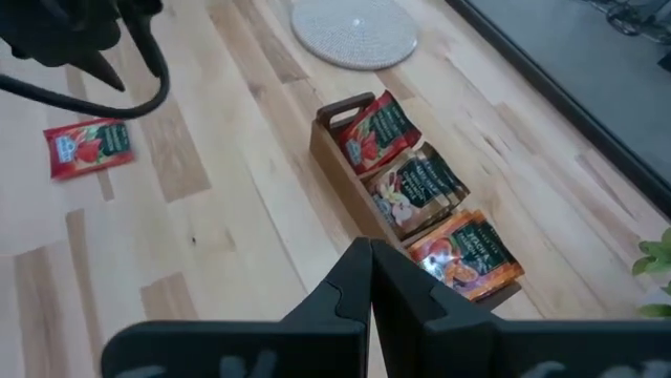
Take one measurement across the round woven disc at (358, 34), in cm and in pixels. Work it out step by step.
Actual size ≈ 19.0 cm
Opposite edges: (295, 34), (416, 34)
Apparent size = 416 - 295 = 121 px
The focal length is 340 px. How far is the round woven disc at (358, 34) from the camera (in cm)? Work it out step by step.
Distance = focal length * actual size / apparent size = 340 * 19.0 / 121 = 53.4 cm
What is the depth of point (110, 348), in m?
0.037
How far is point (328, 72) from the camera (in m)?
0.471
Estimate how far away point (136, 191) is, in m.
0.344
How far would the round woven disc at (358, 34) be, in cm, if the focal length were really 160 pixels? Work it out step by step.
Distance = focal length * actual size / apparent size = 160 * 19.0 / 121 = 25.1 cm
